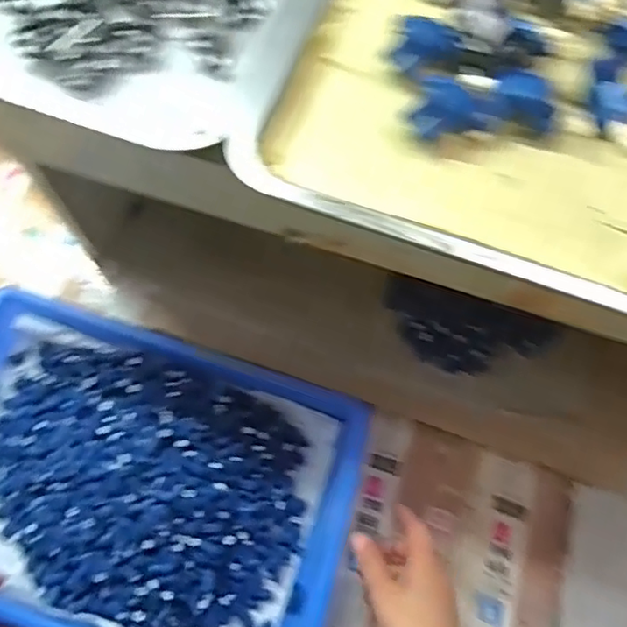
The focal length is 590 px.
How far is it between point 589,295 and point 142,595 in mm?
383

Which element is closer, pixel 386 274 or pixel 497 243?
pixel 497 243

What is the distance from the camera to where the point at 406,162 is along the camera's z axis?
0.35m

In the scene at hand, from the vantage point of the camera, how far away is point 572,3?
354 millimetres

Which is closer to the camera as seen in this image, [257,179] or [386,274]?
[257,179]

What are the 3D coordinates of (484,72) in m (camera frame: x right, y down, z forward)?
(0.101, -0.144, 0.351)

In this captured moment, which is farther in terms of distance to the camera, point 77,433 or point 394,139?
point 77,433

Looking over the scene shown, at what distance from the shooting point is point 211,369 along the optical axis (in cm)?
54.8

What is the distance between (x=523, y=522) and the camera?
556 millimetres

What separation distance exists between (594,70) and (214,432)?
0.38m

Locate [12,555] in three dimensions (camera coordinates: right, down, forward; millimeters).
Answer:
(-255, 203, 497)

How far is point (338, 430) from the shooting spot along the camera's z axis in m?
0.55

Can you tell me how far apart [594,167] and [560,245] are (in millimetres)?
52

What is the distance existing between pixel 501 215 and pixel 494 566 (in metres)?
0.34

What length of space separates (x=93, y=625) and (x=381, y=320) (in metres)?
0.34

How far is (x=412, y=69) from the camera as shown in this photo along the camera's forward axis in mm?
355

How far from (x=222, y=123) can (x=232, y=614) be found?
1.280 feet

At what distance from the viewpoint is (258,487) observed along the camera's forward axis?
1.724ft

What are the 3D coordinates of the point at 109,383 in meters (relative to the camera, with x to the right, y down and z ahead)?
(-0.185, 0.062, 0.526)

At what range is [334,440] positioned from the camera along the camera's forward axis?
548mm

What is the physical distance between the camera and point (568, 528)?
55.1cm
